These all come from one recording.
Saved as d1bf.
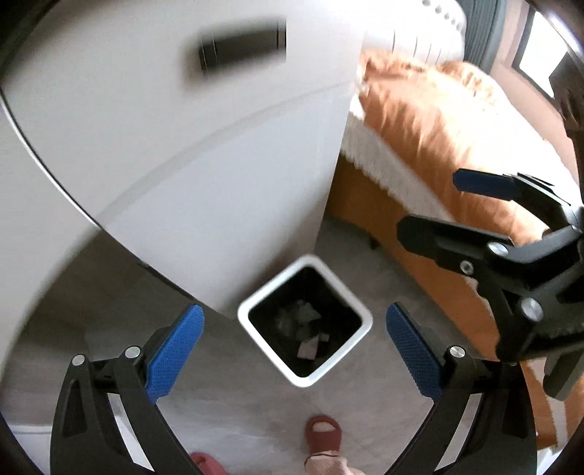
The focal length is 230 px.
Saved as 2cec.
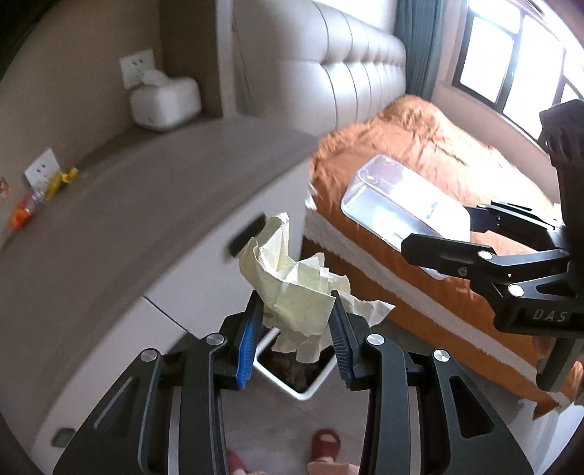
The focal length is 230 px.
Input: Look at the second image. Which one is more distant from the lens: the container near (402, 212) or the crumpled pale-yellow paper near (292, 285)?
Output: The container
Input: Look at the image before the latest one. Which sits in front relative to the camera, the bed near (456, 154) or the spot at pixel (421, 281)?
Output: The bed near (456, 154)
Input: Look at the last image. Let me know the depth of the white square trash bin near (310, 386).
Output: Approx. 21.6 inches
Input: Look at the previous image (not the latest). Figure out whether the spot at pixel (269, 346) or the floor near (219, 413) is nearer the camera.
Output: The spot at pixel (269, 346)
